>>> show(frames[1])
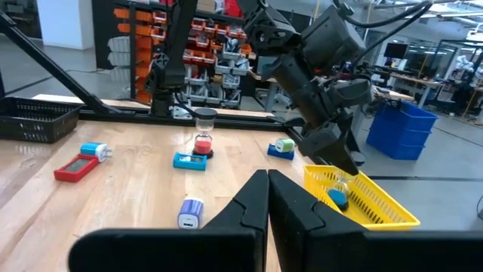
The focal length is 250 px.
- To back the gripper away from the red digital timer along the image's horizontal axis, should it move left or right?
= right
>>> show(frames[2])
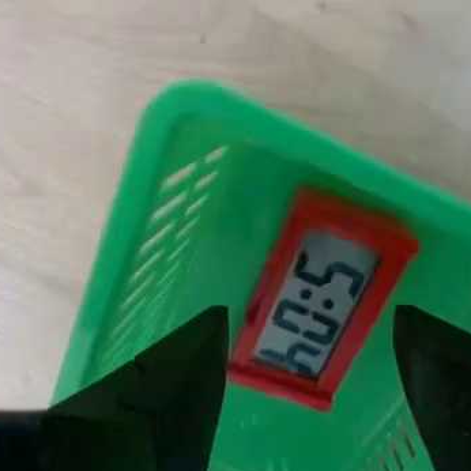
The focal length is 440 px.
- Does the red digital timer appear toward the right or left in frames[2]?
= right
